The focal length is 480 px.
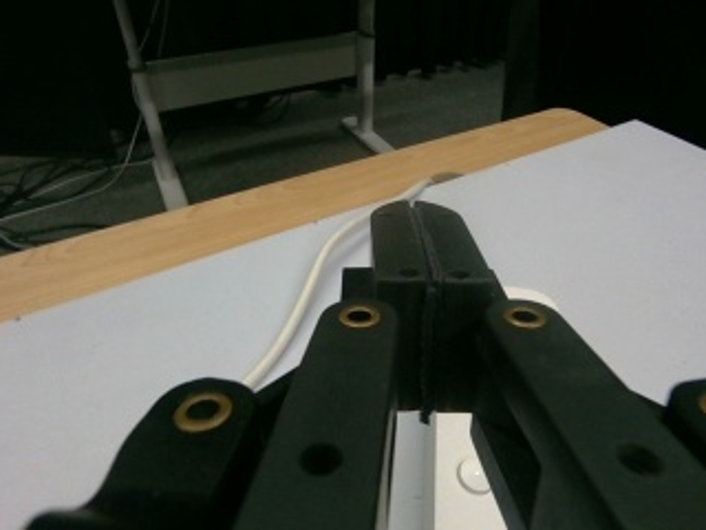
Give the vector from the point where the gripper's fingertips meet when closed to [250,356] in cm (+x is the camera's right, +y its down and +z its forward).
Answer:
(-7.4, 5.1, 16.7)

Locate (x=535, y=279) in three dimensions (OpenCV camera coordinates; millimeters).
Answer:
(127, 10, 326)

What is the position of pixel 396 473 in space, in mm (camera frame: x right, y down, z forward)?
(20, 98, 224)

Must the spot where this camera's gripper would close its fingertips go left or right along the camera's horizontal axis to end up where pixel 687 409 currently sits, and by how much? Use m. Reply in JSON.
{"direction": "right", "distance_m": 0.027}

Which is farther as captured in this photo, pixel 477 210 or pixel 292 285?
pixel 477 210

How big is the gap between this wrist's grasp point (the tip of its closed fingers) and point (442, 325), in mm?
28

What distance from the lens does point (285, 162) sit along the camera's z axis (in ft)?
6.232

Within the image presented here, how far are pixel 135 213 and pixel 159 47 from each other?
2.055ft

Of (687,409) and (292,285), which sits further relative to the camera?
(292,285)

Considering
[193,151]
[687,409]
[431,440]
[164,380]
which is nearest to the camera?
[687,409]

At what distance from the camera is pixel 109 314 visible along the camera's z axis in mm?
305

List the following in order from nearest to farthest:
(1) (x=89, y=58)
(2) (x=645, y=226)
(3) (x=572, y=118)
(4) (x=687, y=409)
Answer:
(4) (x=687, y=409) < (2) (x=645, y=226) < (3) (x=572, y=118) < (1) (x=89, y=58)

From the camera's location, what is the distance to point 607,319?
0.974 ft

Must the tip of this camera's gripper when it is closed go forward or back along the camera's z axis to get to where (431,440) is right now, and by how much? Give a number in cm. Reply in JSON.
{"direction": "forward", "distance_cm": 10.4}

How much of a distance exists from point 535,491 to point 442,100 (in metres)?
2.515

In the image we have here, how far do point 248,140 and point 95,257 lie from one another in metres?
1.759

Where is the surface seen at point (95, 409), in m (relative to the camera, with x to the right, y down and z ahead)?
(-0.133, 0.075, 0.254)

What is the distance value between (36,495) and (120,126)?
179.7 centimetres

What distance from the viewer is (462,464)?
194mm

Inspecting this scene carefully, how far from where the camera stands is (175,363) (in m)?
0.276

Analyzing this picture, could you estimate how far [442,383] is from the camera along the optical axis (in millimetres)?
88

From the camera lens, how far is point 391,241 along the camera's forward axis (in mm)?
99

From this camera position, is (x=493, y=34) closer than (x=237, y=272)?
No

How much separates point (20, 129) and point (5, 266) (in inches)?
62.65

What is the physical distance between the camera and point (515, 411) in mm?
66

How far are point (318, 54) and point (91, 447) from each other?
1812mm

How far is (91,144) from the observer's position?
1698mm
